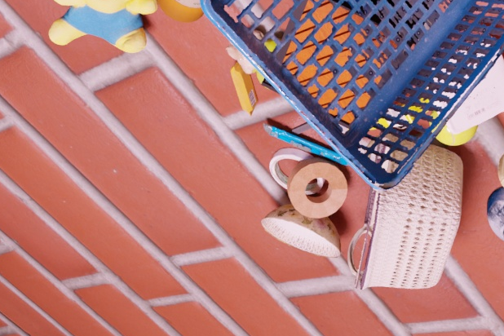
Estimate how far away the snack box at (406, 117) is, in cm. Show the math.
Edge pixels: (376, 121), (429, 101)
Physical size ≈ 7.4 cm
Apparent size = √((429 − 376)² + (121 − 101)²) = 57 px
Focal length ≈ 750 px
Distance from the camera = focal length × physical size / apparent size = 750 × 7.4 / 57 = 97.4 cm
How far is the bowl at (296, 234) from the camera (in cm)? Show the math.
Edge pixels: (260, 221), (339, 250)
Physical size ≈ 14.3 cm
Apparent size = √((339 − 260)² + (250 − 221)²) = 84 px
Distance from the camera = focal length × physical size / apparent size = 750 × 14.3 / 84 = 127.7 cm
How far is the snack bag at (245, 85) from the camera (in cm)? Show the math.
Edge pixels: (237, 62), (250, 114)
Physical size ≈ 8.2 cm
Apparent size = √((250 − 237)² + (114 − 62)²) = 54 px
Distance from the camera = focal length × physical size / apparent size = 750 × 8.2 / 54 = 113.9 cm
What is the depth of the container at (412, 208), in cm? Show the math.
Edge pixels: (435, 145), (386, 288)
Physical size ≈ 22.2 cm
Apparent size = √((435 − 386)² + (288 − 145)²) = 151 px
Distance from the camera = focal length × physical size / apparent size = 750 × 22.2 / 151 = 110.3 cm
